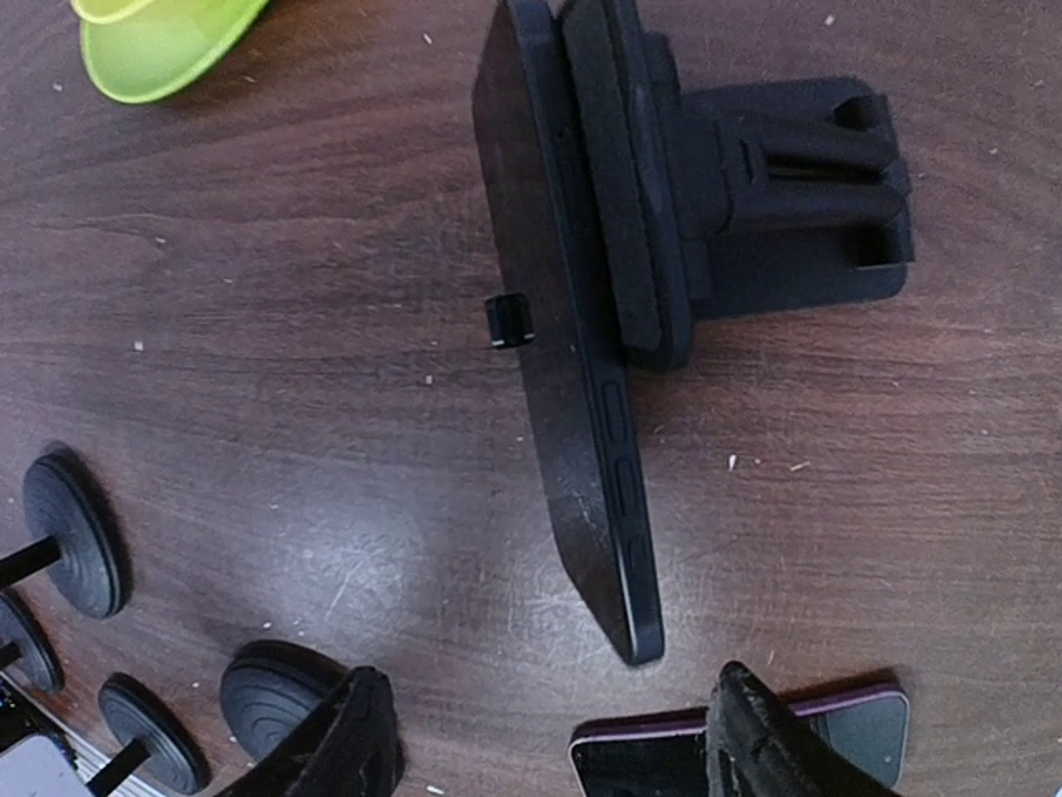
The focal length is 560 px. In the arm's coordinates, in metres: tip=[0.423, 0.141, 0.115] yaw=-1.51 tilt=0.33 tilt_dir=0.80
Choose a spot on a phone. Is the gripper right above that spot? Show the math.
Phone: pixel (633, 756)
Spot straight below the gripper: (582, 598)
Offset right in the picture ≈ 0.013 m
Offset up in the picture ≈ -0.117 m
Picture right, in the arm's axes = (cos(yaw), sin(yaw)) = (cos(-1.51), sin(-1.51)) = (0.061, -0.998)
Picture up, in the arm's axes = (-sin(yaw), cos(yaw)) = (0.998, 0.061)
Move = offset right × picture right + offset up × picture up = 0.013 × (0.061, -0.998) + (-0.117) × (0.998, 0.061) = (-0.116, -0.020) m
New position = tip + move = (0.423, 0.141) + (-0.116, -0.020) = (0.307, 0.121) m
Distance to move = √((-0.116)² + (-0.020)²) = 0.118 m
Lined up (within 0.02 m)? 0.118 ≥ 0.02, so no
